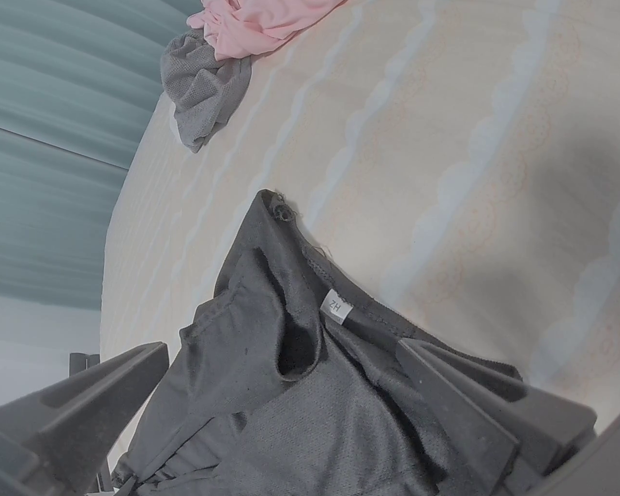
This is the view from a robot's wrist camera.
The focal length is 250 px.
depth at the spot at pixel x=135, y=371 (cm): 6.5
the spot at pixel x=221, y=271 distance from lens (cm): 21.0
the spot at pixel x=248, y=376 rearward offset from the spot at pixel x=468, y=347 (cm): 4.2
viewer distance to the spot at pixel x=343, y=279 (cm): 14.8
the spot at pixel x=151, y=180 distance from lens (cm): 54.3
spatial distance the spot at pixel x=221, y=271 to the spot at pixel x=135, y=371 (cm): 14.8
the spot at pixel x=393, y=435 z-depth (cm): 10.3
